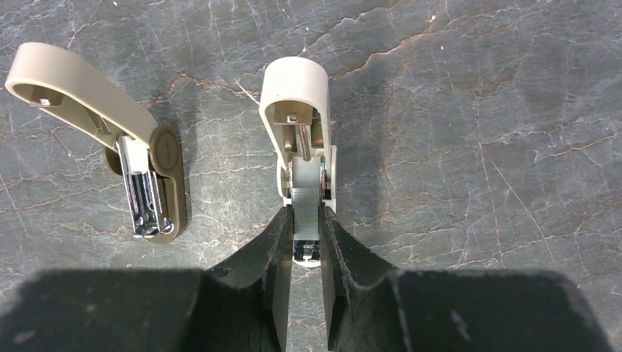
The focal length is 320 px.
**Question:** What's the distance from my viewpoint to the spot at column 306, row 251? [m]
**Answer:** 0.166

**Question:** I'm wondering how far the spot at column 306, row 251 is from the spot at column 603, row 290. [m]
**Answer:** 0.156

**Question:** What's the range from the camera to the spot at column 72, row 46? [m]
**Answer:** 0.172

**Question:** Is distance camera to the spot at column 315, row 282 smaller than 0.08 metres? (Y/N)
**Answer:** N.

**Question:** How far is the spot at column 512, row 205 from me, looking through this camera? [m]
**Answer:** 0.162

**Question:** how far the spot at column 315, row 282 from the spot at column 512, row 205
[m]
**Answer:** 0.112

**Question:** How far from the camera would you say the spot at column 603, row 290 is? [m]
**Answer:** 0.164

**Question:** Give me the depth of the spot at column 70, row 142. [m]
**Answer:** 0.182

